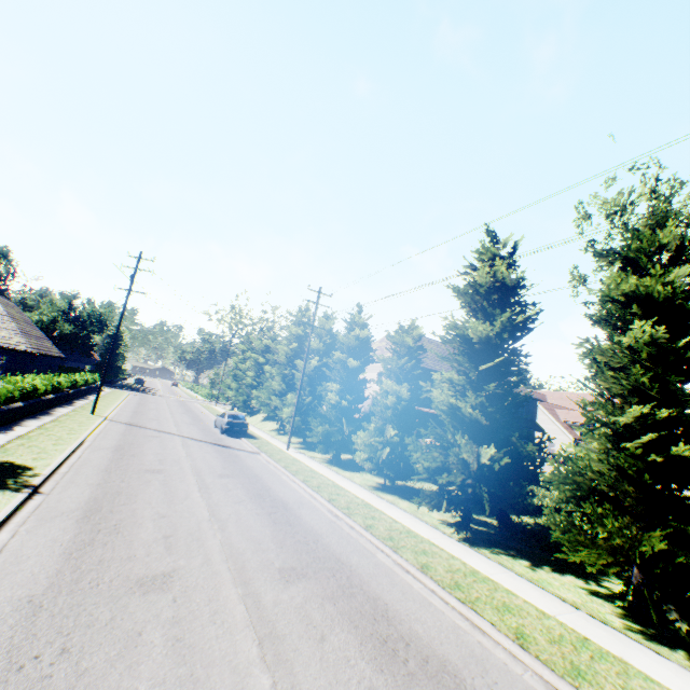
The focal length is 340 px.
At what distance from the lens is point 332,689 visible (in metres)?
4.70

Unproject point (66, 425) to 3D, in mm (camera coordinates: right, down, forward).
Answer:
(-14818, 4271, 18344)

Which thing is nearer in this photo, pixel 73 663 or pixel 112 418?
pixel 73 663

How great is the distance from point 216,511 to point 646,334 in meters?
13.0

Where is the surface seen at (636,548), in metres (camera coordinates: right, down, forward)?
(6.46, 4.50, 7.64)

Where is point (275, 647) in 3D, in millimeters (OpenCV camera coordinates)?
(-1064, 4626, 5277)

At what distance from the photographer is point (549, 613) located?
7.70m

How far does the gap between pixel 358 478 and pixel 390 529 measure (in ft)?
26.4

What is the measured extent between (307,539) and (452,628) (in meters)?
4.25

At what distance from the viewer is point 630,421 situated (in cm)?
891

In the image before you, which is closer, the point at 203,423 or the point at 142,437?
the point at 142,437

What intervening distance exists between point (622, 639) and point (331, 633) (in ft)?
20.6

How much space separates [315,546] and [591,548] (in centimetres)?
698

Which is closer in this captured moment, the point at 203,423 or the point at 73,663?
the point at 73,663

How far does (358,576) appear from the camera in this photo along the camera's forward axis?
316 inches

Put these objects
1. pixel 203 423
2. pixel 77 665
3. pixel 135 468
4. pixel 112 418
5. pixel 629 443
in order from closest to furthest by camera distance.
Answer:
pixel 77 665, pixel 629 443, pixel 135 468, pixel 112 418, pixel 203 423

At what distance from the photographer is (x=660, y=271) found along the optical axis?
350 inches

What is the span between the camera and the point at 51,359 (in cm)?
3250

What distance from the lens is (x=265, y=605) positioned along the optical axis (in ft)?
20.6

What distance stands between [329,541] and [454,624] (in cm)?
390

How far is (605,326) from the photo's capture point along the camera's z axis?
9656mm

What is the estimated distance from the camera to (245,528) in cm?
951

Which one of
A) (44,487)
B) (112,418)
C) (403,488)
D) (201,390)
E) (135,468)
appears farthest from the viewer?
(201,390)
